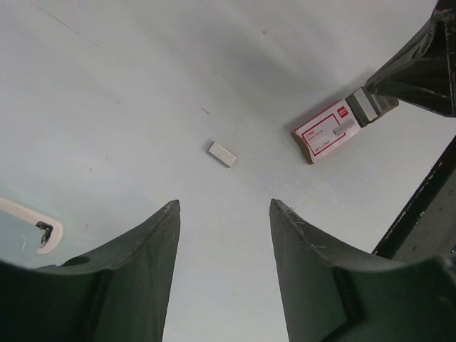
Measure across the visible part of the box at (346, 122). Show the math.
Actual size: about 4.0 cm
Edges: (333, 104), (355, 134)
Apparent size = sqrt((355 - 333)^2 + (134 - 104)^2) = 37 px
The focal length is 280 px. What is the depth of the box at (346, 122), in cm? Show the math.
Distance from the camera = focal length * actual size / apparent size = 280 * 4.0 / 37 = 30.3 cm
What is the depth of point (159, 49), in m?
0.263
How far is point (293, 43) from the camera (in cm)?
29.8
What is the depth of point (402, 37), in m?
0.335
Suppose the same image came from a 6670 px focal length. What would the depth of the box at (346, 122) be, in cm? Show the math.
Distance from the camera = focal length * actual size / apparent size = 6670 * 4.0 / 37 = 721.1 cm
